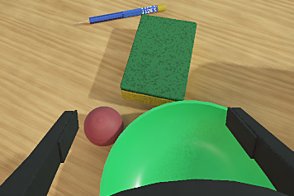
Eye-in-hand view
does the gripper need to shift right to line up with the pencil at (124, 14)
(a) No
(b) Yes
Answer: a
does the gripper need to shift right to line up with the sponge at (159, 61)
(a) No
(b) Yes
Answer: b
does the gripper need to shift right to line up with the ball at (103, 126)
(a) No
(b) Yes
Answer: a
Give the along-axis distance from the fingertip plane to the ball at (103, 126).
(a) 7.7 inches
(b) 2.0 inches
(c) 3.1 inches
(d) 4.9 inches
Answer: c
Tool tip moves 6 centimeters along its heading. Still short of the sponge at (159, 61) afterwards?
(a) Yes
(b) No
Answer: a
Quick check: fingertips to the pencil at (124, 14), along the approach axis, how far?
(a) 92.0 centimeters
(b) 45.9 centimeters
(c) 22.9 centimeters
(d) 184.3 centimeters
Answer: c
